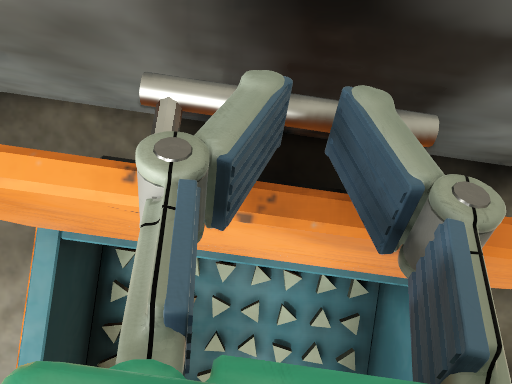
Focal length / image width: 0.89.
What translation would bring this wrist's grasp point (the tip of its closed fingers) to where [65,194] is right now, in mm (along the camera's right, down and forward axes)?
(-76, 17, 21)

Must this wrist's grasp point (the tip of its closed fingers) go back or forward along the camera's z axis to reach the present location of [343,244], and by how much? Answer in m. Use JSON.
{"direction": "forward", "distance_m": 0.055}

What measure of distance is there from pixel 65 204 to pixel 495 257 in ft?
0.503

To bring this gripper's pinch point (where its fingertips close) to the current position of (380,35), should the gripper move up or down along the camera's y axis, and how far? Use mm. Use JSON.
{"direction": "up", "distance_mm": 153}

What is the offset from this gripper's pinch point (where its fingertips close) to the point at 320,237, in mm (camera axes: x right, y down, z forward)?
(8, 33, 40)

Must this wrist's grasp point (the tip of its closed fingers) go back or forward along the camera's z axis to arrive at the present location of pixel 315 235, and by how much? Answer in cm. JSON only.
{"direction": "forward", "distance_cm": 3.5}

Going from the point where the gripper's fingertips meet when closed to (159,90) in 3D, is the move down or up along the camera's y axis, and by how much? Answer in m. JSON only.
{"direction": "up", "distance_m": 0.025}

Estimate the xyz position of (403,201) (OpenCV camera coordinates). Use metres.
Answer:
(0.032, 0.002, 0.098)

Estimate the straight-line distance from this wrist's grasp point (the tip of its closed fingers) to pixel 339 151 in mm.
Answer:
10

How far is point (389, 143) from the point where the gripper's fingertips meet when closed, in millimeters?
26

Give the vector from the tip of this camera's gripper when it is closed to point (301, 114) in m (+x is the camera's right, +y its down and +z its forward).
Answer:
(0.004, -0.016, 0.063)

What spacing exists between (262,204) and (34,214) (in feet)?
0.552

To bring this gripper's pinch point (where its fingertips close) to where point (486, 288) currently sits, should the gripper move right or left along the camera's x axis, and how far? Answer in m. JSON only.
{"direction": "right", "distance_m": 0.024}

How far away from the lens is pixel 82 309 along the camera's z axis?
1.910 feet

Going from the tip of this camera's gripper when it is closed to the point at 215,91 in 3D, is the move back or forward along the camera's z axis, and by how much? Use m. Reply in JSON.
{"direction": "forward", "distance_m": 0.062}

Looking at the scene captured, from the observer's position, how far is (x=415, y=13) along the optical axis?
42.8 cm

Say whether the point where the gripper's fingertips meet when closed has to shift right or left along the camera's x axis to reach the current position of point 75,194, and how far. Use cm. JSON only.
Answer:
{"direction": "left", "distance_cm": 7.2}

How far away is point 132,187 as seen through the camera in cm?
14.5

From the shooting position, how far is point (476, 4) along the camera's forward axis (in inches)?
15.48

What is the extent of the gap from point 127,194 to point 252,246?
14.2 centimetres
